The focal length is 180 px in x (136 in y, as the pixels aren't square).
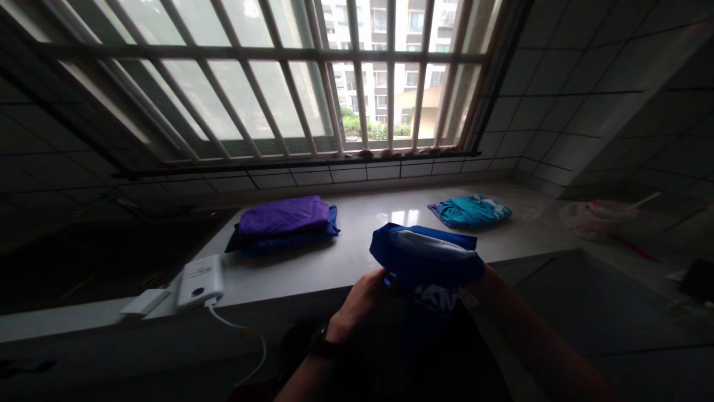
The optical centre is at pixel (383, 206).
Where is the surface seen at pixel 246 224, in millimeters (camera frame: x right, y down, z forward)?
(-346, 60, 443)

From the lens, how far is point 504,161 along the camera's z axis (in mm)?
854

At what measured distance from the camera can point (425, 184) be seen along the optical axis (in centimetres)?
85.3

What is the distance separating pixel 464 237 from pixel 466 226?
1.189 ft

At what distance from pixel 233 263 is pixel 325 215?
27.0 cm

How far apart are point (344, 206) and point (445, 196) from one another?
439mm

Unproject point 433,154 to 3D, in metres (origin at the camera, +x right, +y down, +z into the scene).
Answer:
(0.210, -0.294, 0.747)

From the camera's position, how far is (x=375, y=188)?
82.7 centimetres

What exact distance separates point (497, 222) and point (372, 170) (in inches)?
20.92

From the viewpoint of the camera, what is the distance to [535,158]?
0.785 meters

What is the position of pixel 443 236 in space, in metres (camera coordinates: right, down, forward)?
(0.074, 0.049, 0.216)

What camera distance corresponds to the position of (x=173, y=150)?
590 mm

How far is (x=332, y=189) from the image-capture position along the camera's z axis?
30.85 inches

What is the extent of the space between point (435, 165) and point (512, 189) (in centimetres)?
36.3

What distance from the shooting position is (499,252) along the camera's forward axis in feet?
1.597

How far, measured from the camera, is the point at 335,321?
0.906ft

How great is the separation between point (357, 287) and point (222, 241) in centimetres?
49.5

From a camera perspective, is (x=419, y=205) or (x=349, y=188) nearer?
(x=419, y=205)

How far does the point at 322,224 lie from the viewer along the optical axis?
18.92 inches
